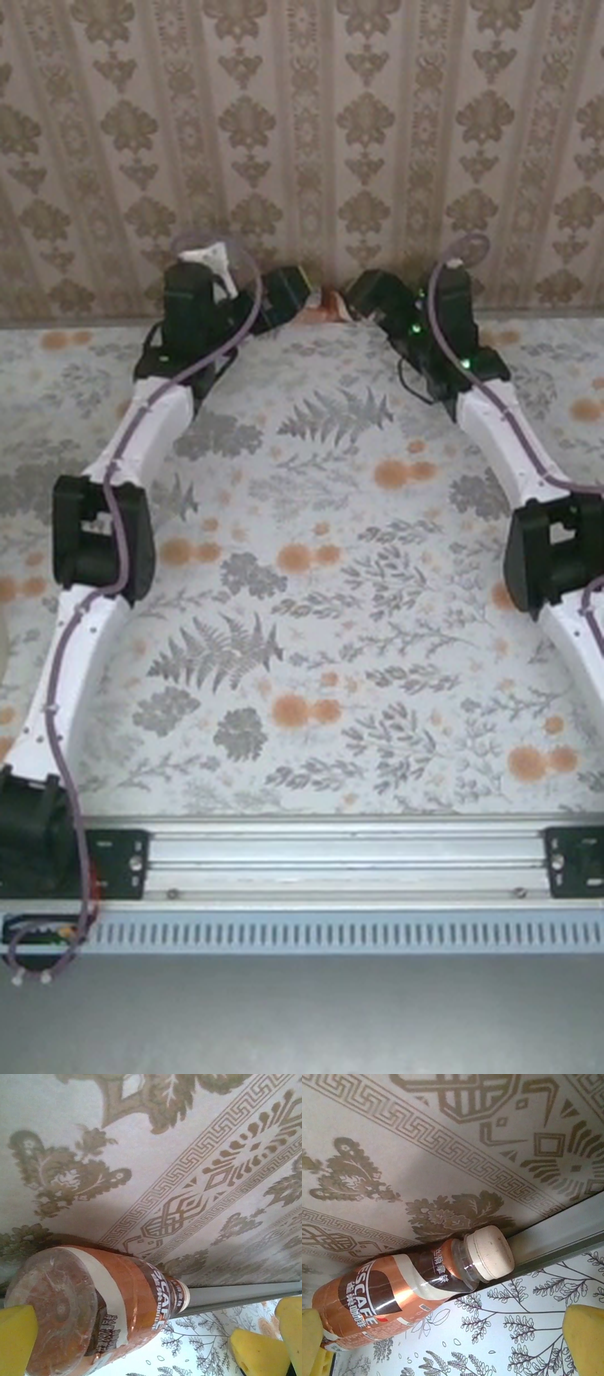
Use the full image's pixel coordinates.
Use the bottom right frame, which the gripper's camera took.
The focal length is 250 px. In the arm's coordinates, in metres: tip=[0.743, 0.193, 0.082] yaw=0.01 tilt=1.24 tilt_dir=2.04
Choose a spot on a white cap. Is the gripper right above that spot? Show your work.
White cap: at (489, 1253)
Going straight down, the gripper lands at: (529, 1331)
Gap right in the image ≈ -0.009 m
Gap up in the image ≈ 0.043 m
Image right, in the arm's axes = (cos(yaw), sin(yaw)) = (cos(0.01), sin(0.01)) = (1.000, 0.010)
Image up, in the arm's axes = (-sin(yaw), cos(yaw)) = (-0.010, 1.000)
Move = gap right × image right + gap up × image up = -0.009 × (1.000, 0.010) + 0.043 × (-0.010, 1.000) = (-0.009, 0.043) m
Goal = tip + move = (0.743, 0.193) + (-0.009, 0.043) = (0.734, 0.236) m
Distance to move = √((-0.009)² + 0.043²) = 0.044 m
Lined up (within 0.02 m)? 0.044 ≥ 0.02, so no
